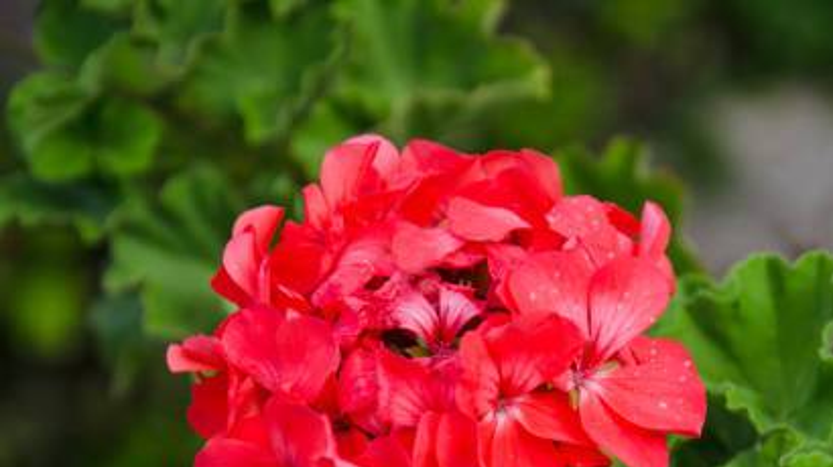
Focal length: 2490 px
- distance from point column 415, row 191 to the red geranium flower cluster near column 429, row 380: 5 cm
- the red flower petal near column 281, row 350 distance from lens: 44 cm
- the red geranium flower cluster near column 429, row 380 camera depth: 43 cm
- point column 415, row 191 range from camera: 47 cm
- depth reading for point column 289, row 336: 44 cm
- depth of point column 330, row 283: 45 cm
